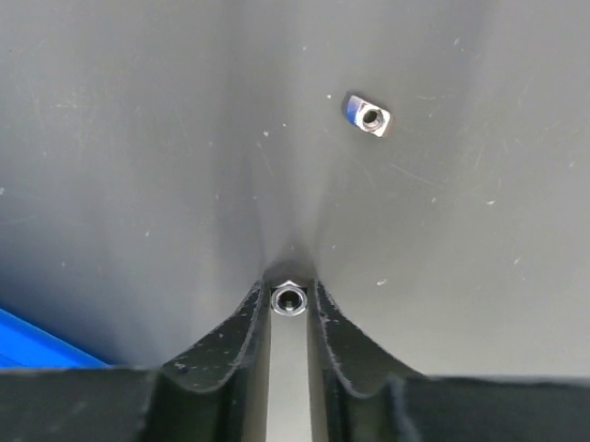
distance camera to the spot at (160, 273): 15 centimeters.
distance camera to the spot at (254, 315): 11 centimeters.
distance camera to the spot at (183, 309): 15 centimeters.
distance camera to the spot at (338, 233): 14 centimeters.
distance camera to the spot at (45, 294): 15 centimeters.
